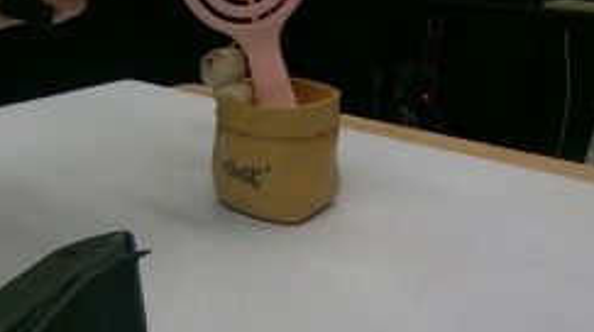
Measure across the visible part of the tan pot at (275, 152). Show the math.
Actual span ≈ 7.7 cm
Edges: (213, 151), (336, 151)
Span in the image = 336 - 213 = 123 px
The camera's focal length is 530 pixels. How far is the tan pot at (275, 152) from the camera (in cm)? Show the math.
Distance = focal length · actual span / span in the image = 530 · 7.7 / 123 = 33.2 cm
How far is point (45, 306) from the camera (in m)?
0.07
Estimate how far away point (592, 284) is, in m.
0.29
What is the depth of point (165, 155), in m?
0.44
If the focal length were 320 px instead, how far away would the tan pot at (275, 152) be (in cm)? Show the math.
Distance = focal length · actual span / span in the image = 320 · 7.7 / 123 = 20.0 cm
